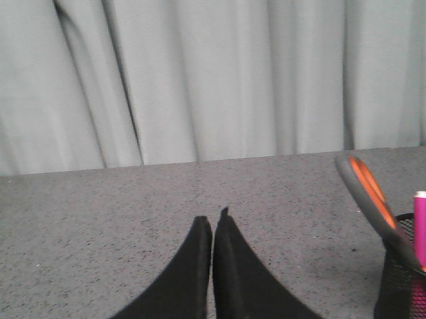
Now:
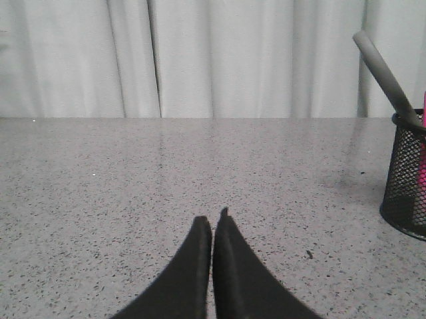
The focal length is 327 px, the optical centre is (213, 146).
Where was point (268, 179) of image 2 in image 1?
hidden
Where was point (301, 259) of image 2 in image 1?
out of view
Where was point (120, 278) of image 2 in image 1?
out of view
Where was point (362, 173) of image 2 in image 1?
[353, 250]
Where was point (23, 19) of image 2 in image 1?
out of view
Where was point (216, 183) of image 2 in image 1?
hidden
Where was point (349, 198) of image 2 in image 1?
[341, 297]
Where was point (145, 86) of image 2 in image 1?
[123, 136]
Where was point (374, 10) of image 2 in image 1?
[358, 42]
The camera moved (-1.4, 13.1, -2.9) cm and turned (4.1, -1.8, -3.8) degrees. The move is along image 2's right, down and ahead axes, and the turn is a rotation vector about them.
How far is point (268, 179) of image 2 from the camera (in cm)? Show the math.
In image 1: hidden, so can't triangulate
Depth ≈ 39.5 cm
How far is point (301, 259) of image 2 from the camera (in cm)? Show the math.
In image 1: out of view, so can't triangulate
Depth ≈ 26.0 cm
